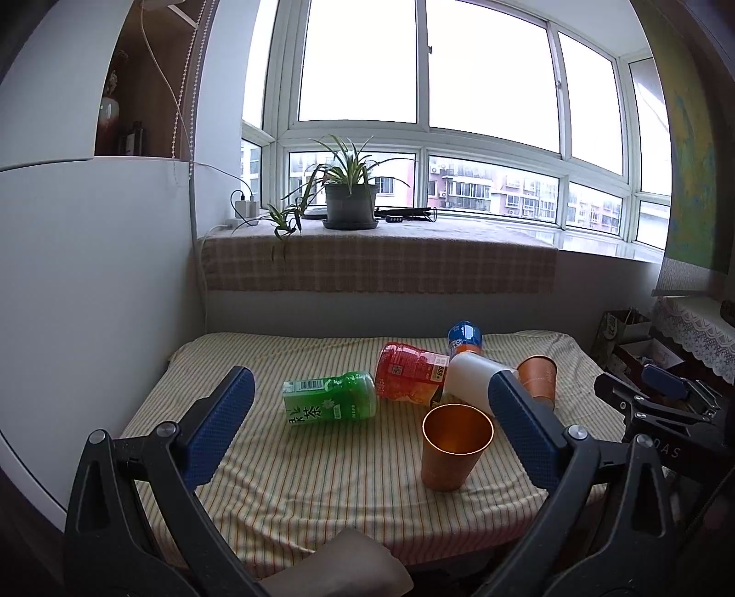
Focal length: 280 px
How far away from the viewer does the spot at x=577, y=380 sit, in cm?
approximately 39.6 cm

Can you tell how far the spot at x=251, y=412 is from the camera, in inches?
approximately 13.7 in

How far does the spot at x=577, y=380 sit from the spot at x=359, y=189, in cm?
approximately 64.1 cm

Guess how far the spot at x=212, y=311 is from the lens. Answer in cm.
approximately 64.7 cm

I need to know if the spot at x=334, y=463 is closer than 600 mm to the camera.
yep

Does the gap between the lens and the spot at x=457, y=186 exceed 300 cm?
nope

